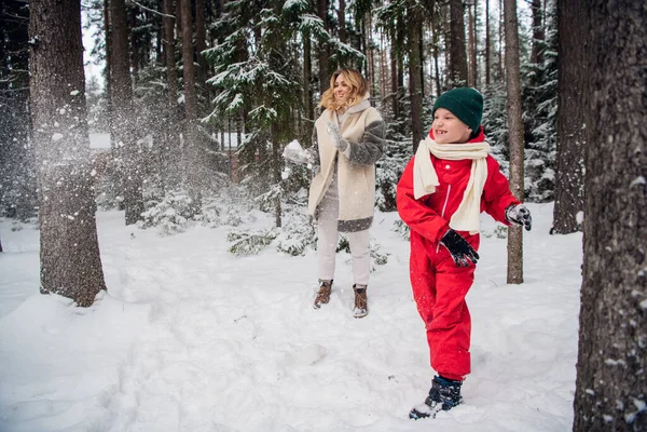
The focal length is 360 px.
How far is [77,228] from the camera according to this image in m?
3.42

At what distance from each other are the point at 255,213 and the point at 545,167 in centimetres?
984

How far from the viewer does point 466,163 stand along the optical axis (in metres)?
2.29

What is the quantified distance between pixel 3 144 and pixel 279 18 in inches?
440

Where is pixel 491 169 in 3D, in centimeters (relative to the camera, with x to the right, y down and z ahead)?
(108, -30, 234)

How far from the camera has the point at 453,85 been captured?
11297 mm

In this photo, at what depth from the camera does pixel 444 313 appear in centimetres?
215

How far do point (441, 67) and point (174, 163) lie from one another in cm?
2504

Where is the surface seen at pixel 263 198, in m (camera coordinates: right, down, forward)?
(-1.50, -0.45, 9.10)

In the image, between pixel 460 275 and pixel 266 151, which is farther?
pixel 266 151

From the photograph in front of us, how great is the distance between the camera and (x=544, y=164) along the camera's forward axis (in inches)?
456

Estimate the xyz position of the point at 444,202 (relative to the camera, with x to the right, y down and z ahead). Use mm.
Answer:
(769, -85, 2299)

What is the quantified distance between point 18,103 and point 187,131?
19.9ft

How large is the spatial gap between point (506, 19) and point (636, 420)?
3557 mm

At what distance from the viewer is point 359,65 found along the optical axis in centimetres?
896

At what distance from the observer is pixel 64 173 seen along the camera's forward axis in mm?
3383

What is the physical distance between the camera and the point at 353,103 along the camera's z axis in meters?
3.54

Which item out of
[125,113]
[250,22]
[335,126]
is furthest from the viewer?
[125,113]

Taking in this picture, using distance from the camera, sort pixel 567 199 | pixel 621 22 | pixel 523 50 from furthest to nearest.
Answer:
pixel 523 50, pixel 567 199, pixel 621 22

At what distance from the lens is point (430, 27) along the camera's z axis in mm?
8047

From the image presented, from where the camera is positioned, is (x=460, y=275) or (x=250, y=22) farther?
(x=250, y=22)

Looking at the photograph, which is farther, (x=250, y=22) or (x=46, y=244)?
(x=250, y=22)

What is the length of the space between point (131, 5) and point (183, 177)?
1005cm
